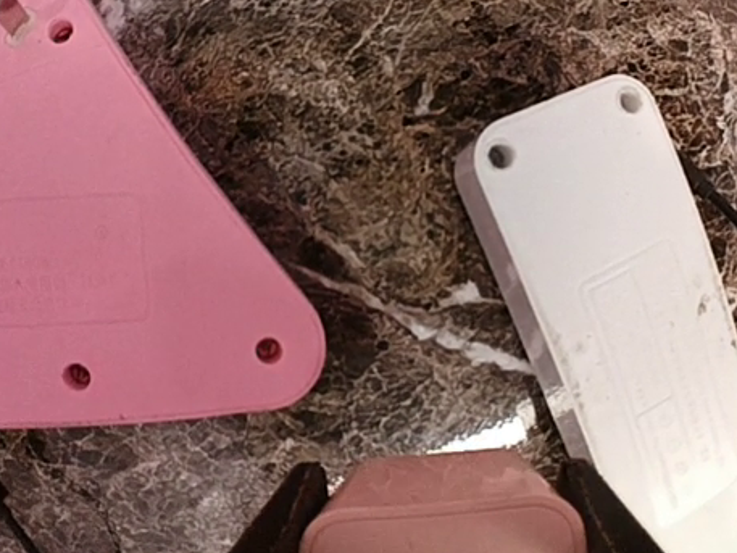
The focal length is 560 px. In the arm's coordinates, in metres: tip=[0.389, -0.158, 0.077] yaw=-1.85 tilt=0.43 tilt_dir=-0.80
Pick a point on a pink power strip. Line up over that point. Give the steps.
Pink power strip: at (107, 294)
Where the gripper would land: (449, 489)
Offset right in the picture ≈ -0.068 m
Offset up in the picture ≈ 0.035 m
Picture right, in the arm's axes = (cos(yaw), sin(yaw)) = (cos(-1.85), sin(-1.85)) = (-0.276, -0.961)
Picture up, in the arm's axes = (-sin(yaw), cos(yaw)) = (0.961, -0.276)
Move = offset right * picture right + offset up * picture up = -0.068 * (-0.276, -0.961) + 0.035 * (0.961, -0.276) = (0.052, 0.056) m
Goal = tip + move = (0.389, -0.158) + (0.052, 0.056) = (0.441, -0.102) m
Distance to move = sqrt(0.052^2 + 0.056^2) = 0.076 m
Lined up before moving (within 0.02 m)? 0.076 >= 0.02, so no
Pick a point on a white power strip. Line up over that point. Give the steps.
White power strip: at (576, 197)
Where the gripper would land: (449, 489)
Offset right in the picture ≈ 0.037 m
Offset up in the picture ≈ 0.051 m
Picture right, in the arm's axes = (cos(yaw), sin(yaw)) = (cos(-1.85), sin(-1.85)) = (-0.276, -0.961)
Picture up, in the arm's axes = (-sin(yaw), cos(yaw)) = (0.961, -0.276)
Move = offset right * picture right + offset up * picture up = 0.037 * (-0.276, -0.961) + 0.051 * (0.961, -0.276) = (0.039, -0.050) m
Goal = tip + move = (0.389, -0.158) + (0.039, -0.050) = (0.428, -0.208) m
Distance to move = sqrt(0.039^2 + (-0.050)^2) = 0.063 m
Lined up before moving (within 0.02 m)? 0.063 >= 0.02, so no
